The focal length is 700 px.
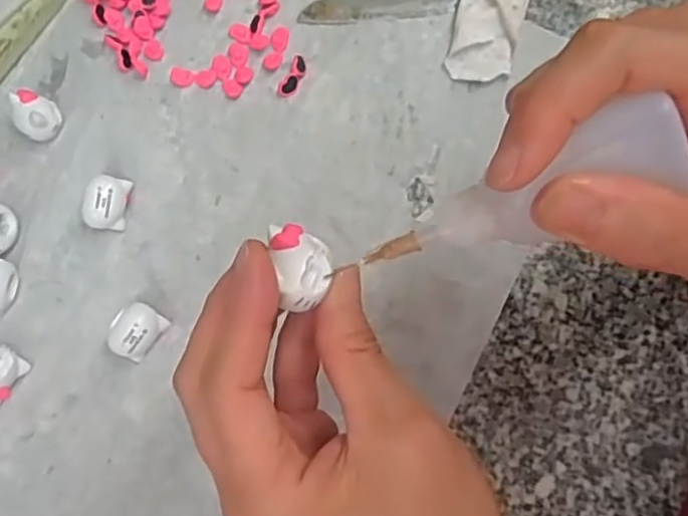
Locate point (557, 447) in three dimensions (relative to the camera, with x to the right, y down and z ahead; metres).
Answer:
(0.098, 0.087, 0.332)

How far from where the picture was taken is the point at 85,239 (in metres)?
0.344

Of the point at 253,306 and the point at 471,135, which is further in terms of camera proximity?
the point at 471,135

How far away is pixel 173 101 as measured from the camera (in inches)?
14.41

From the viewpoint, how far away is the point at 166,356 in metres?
0.333

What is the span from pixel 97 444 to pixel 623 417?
9.60 inches

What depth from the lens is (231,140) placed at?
0.360m

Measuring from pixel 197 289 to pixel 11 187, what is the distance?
113mm

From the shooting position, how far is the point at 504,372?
0.340 meters

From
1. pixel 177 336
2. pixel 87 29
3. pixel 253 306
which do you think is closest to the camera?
pixel 253 306

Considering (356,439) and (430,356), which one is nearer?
(356,439)

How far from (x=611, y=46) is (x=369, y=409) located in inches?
4.49

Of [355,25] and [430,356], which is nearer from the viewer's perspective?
[430,356]

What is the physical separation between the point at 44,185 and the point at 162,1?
0.118m

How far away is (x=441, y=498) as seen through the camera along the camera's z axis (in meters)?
0.200

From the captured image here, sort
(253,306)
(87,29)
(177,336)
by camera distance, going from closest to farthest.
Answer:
(253,306), (177,336), (87,29)

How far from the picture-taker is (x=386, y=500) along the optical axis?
0.193m

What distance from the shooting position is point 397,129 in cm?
36.6

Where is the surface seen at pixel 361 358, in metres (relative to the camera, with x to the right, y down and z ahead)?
(0.005, 0.030, 0.211)

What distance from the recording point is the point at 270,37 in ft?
1.221

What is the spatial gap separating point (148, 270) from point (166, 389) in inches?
2.29

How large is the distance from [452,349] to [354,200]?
88 millimetres

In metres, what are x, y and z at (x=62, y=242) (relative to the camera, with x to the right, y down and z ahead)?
(-0.140, -0.008, 0.343)
